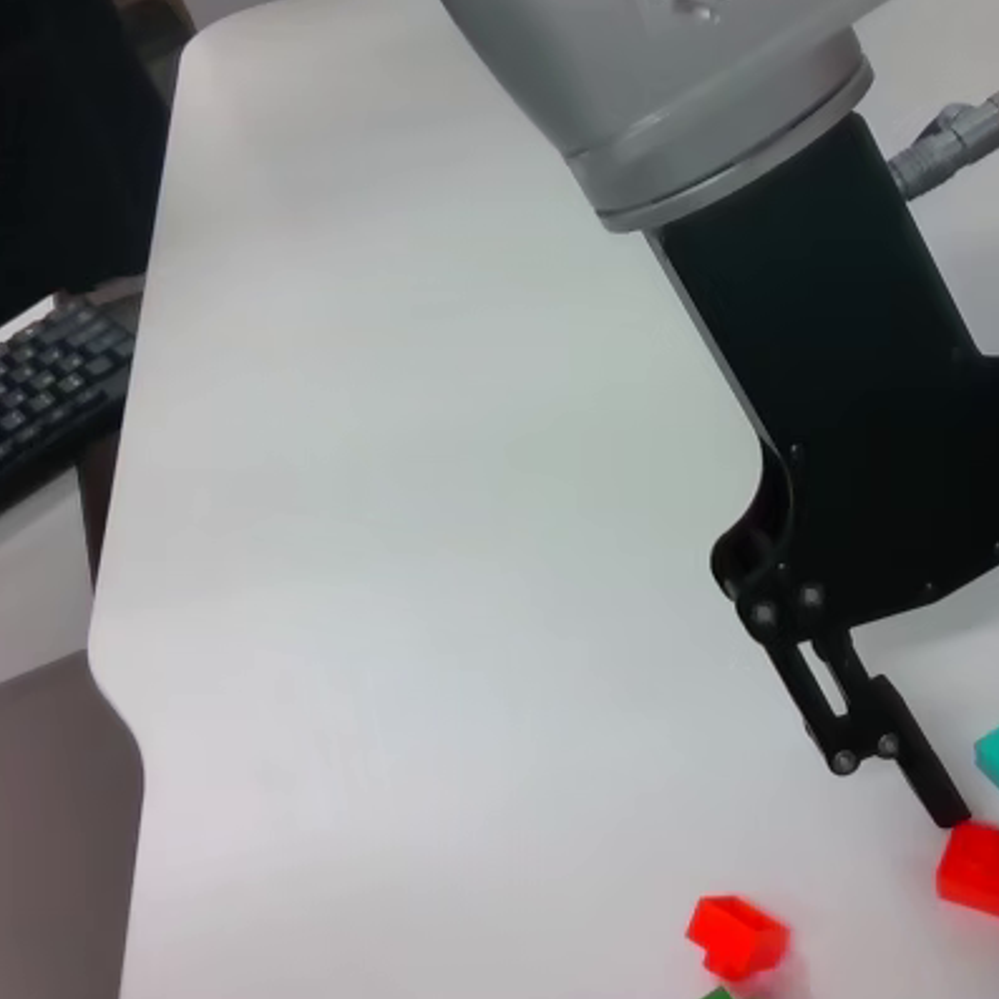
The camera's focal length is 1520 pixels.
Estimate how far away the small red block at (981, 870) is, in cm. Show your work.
Actual span ≈ 1.8 cm
Opposite edges: (970, 907), (995, 828)
Span in the image = √((995 - 970)² + (907 - 828)²) = 83 px
Distance = focal length · actual span / span in the image = 1520 · 1.8 / 83 = 33.0 cm
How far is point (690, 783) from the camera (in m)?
0.365
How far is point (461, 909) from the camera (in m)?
0.358
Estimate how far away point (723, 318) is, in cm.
25.9
